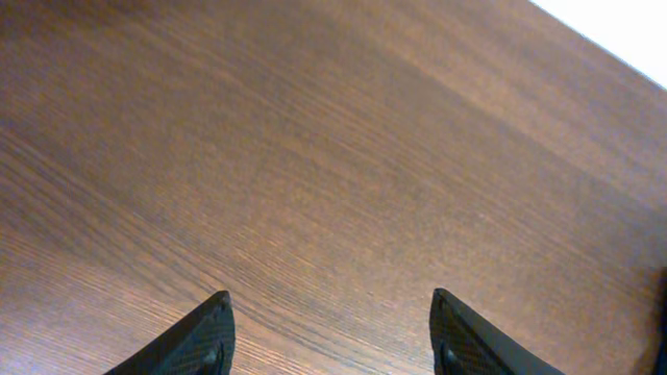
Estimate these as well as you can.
Between the point at (568,93) and the point at (217,127), the one that lies farther from the camera is the point at (568,93).
The distance from the point at (348,73) to the point at (651,274) is 15.0 inches.
The distance from the camera to the point at (349,324) is 11.0 inches.
The camera sees the point at (248,184) at a depth of 10.8 inches.
Looking through the camera, the point at (461,245) is about 12.2 inches away.
Measured from the camera, the point at (651,274) is 14.0 inches away.
The vector from the point at (461,245) to the point at (248,184) has a length of 7.8 inches.
